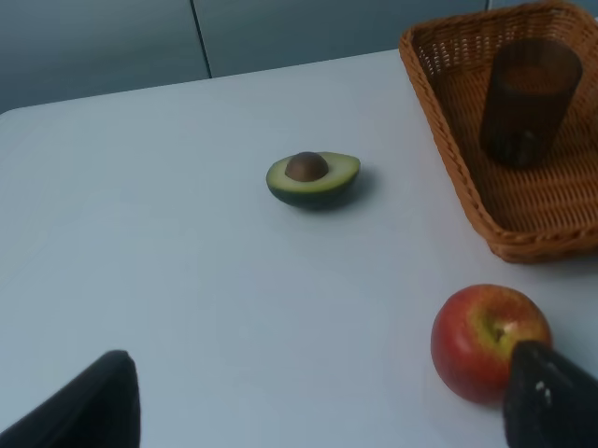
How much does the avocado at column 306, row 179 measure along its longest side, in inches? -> 3.1 in.
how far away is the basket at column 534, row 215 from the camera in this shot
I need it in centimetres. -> 49.4 cm.
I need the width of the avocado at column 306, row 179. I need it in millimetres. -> 51 mm.
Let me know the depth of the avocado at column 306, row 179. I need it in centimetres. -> 50.3 cm.
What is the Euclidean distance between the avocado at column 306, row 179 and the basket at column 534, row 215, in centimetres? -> 20.1 cm.
